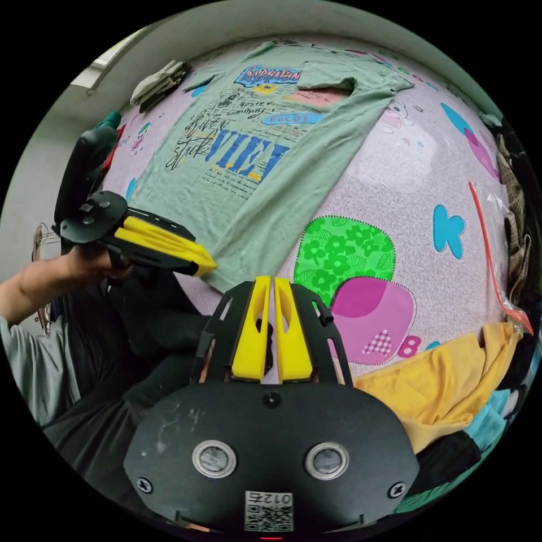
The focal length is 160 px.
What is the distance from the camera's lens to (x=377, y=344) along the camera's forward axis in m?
0.204

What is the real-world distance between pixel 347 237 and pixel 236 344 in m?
0.203

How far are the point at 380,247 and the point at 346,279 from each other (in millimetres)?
70

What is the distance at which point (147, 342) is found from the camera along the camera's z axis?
222mm

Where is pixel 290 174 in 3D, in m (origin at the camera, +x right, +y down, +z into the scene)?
(0.026, -0.147, 0.201)

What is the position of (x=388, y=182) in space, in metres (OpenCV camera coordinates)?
(0.178, -0.143, 0.180)

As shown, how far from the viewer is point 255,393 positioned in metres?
0.045

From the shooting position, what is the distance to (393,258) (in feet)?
0.625

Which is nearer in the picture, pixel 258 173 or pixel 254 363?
pixel 254 363

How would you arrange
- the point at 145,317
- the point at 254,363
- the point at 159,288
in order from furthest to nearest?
the point at 159,288 → the point at 145,317 → the point at 254,363

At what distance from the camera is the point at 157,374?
0.186 meters

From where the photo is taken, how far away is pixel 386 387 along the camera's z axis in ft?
0.547

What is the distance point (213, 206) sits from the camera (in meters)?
0.249

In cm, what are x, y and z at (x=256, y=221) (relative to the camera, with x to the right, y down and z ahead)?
(-2.5, -8.2, 23.0)

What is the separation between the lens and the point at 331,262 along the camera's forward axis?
214 millimetres

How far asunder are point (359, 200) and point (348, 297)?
0.142 meters

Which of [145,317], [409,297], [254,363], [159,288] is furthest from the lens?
[159,288]

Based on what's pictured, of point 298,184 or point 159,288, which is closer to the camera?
point 298,184

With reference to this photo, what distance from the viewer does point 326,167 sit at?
195 mm

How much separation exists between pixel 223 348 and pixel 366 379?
25.8 cm

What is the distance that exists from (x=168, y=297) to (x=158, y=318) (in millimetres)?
53

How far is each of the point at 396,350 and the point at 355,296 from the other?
0.126 metres

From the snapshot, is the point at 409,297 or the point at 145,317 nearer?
the point at 409,297
